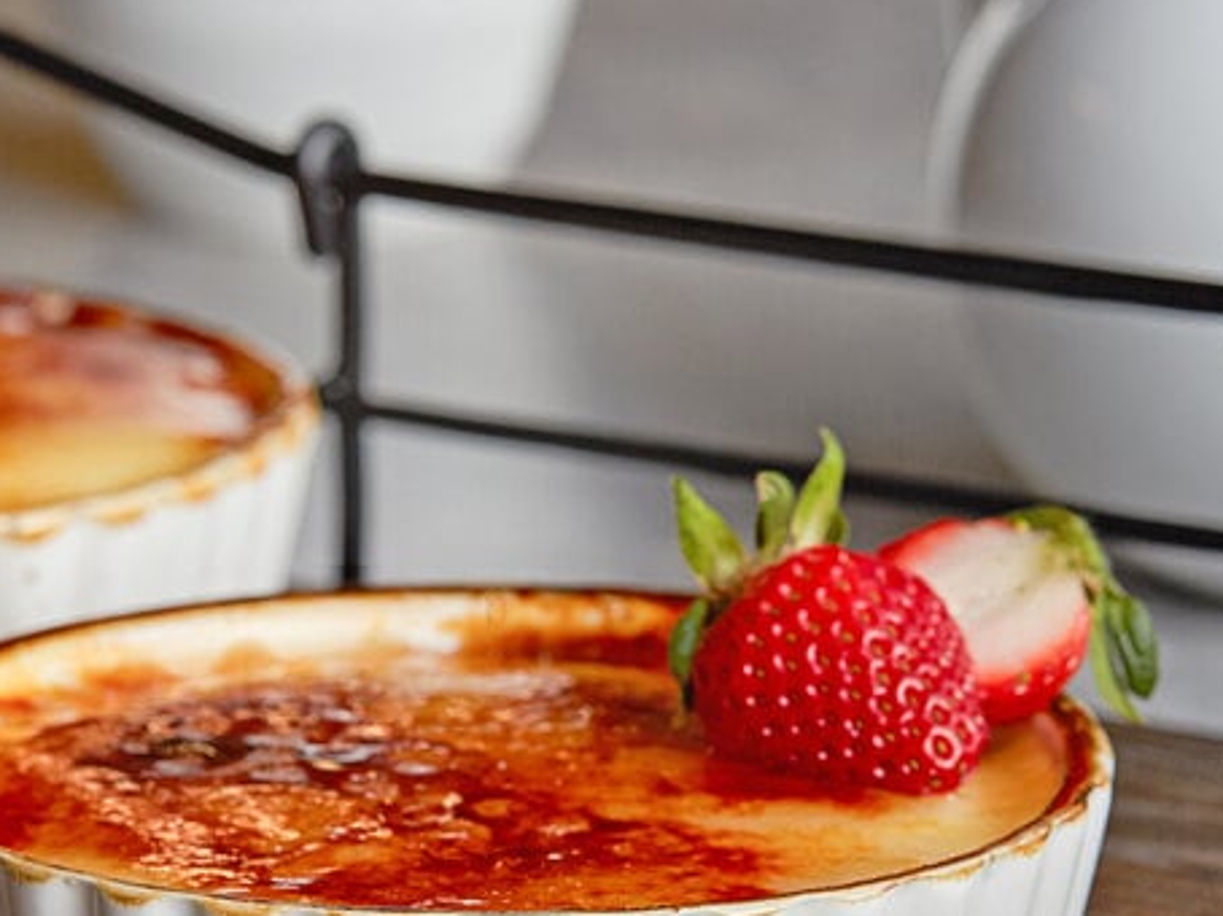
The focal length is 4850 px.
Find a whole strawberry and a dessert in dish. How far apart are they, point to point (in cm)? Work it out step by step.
Whole strawberry: pixel (822, 647), depth ≈ 48.8 cm
Dessert in dish: pixel (448, 903), depth ≈ 46.3 cm
Difference in the image plane ≈ 4.5 cm
Depth difference = 48.8 - 46.3 = 2.5 cm
Total distance = sqrt(difference in the image plane^2 + depth difference^2) = sqrt(4.5^2 + 2.5^2) = 5.1 cm
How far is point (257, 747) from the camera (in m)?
0.504
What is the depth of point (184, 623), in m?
0.534
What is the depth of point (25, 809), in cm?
49.2
